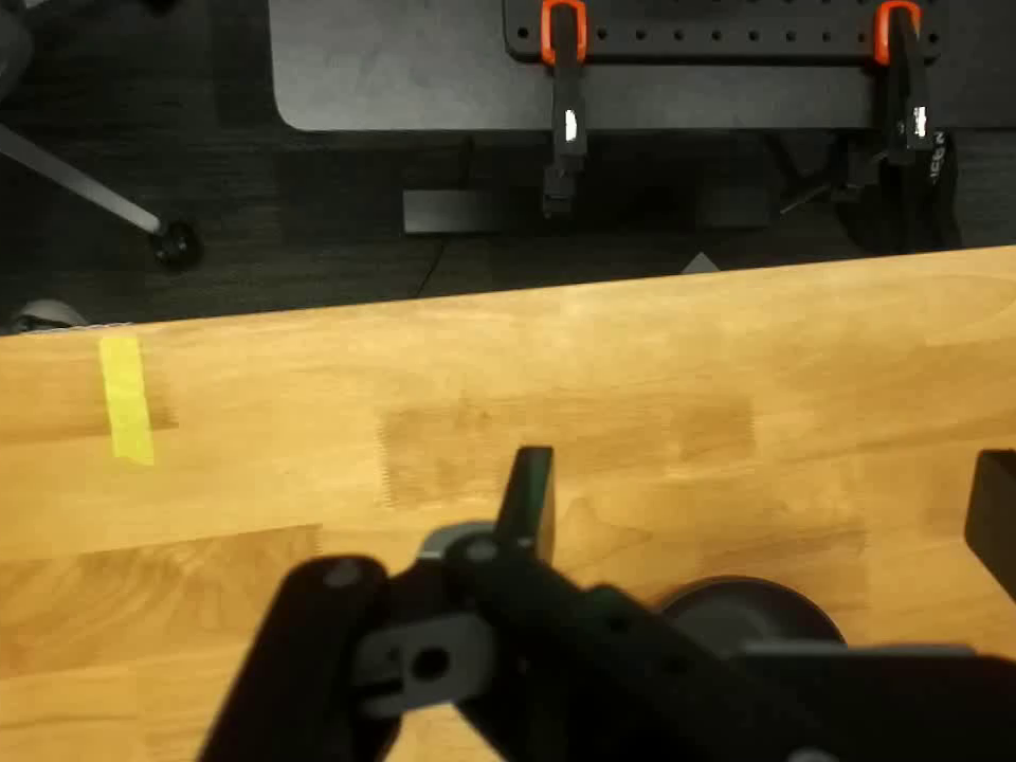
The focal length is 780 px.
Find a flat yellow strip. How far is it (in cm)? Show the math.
Pixel: (126, 403)
Edges: (117, 337), (135, 462)
Apparent span = sqrt((135 - 117)^2 + (462 - 337)^2) = 126 px
Real span: about 8.7 cm
Distance = focal length * real span / apparent span = 780 * 8.7 / 126 = 53.9 cm
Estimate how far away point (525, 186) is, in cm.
128.4
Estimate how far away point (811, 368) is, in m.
0.589
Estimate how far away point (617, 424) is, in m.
0.569
